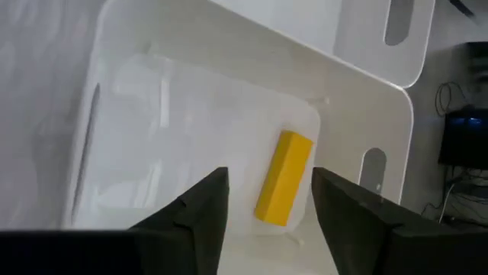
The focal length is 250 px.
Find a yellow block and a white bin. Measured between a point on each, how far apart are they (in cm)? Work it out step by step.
Yellow block: at (284, 177), depth ≈ 20.3 cm
White bin: at (366, 84), depth ≈ 15.9 cm
Difference across the image ≈ 8.2 cm
Depth difference = 20.3 - 15.9 = 4.4 cm
Total distance = √(difference across the image² + depth difference²) = √(8.2² + 4.4²) = 9.3 cm
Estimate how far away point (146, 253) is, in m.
0.037
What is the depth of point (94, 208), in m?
0.151
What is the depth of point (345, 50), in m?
0.223
